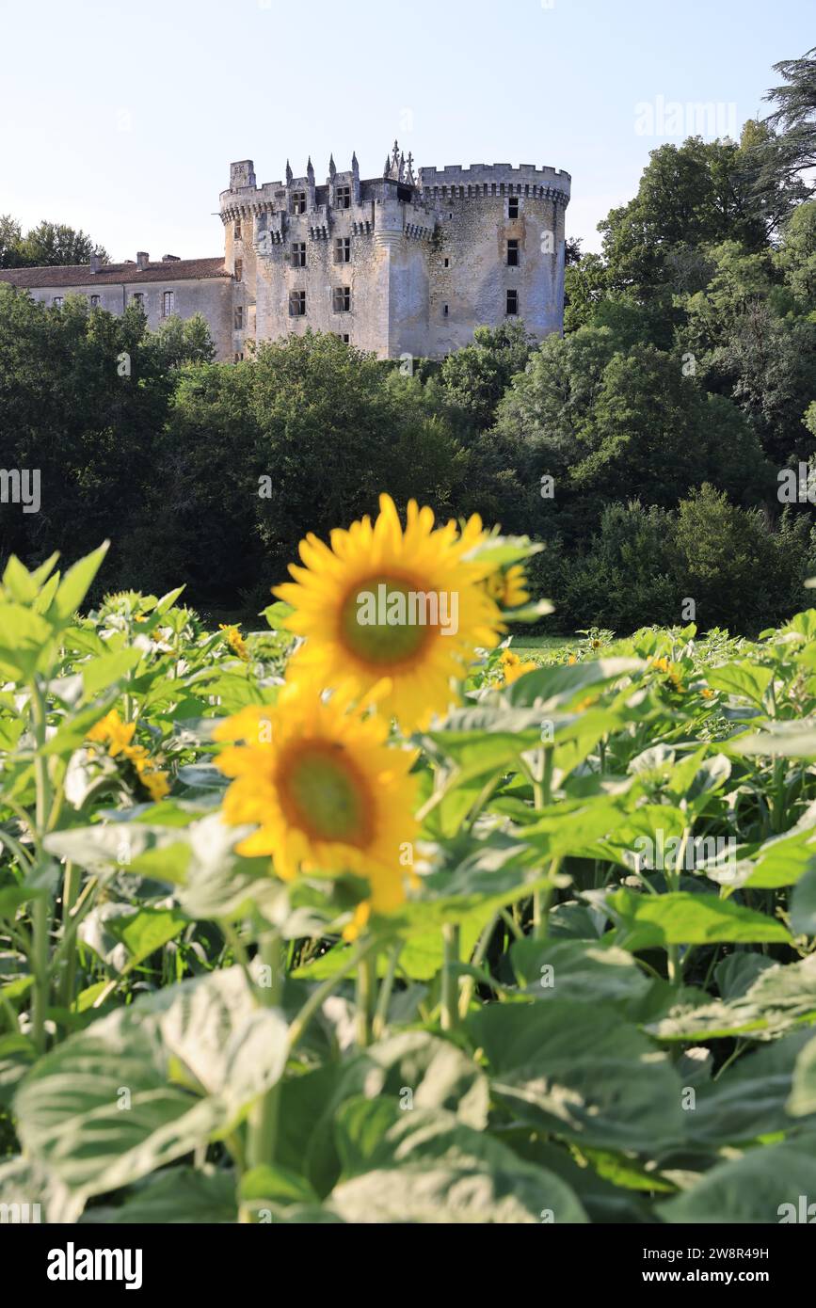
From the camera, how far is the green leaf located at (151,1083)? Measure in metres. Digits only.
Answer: 1.59
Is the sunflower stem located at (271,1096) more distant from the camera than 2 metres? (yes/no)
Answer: no
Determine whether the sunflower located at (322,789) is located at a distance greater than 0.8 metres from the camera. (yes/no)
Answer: yes
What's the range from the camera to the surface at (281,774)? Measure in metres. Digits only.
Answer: 1.55
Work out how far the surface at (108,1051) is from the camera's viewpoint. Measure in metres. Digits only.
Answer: 1.61
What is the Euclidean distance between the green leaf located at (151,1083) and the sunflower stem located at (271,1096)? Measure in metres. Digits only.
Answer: 0.13
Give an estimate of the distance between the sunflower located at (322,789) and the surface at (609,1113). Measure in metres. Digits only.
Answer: 0.39
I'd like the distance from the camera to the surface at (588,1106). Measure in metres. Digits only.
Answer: 1.63
